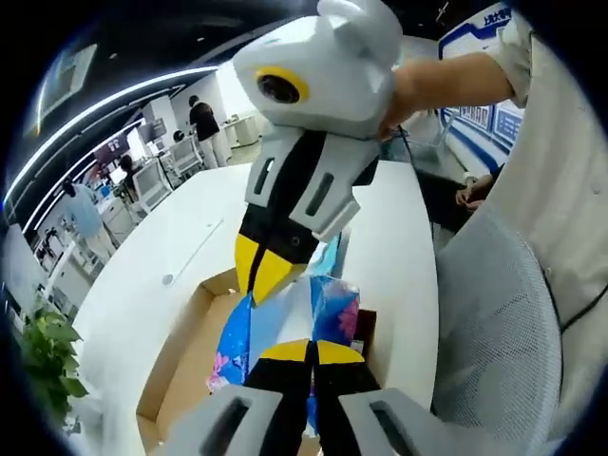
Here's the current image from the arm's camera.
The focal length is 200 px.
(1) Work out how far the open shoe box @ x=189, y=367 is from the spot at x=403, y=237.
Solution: 47.4 cm
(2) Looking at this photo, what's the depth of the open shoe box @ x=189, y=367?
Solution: 22.1 cm
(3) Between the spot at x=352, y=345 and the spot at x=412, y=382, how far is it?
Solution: 12.0 cm
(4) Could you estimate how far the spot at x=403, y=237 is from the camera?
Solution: 40.8 cm
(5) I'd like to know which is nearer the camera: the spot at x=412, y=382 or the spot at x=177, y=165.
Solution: the spot at x=412, y=382
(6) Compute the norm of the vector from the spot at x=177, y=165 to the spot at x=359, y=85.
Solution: 326.6 cm
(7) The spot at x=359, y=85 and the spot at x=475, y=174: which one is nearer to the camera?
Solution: the spot at x=359, y=85
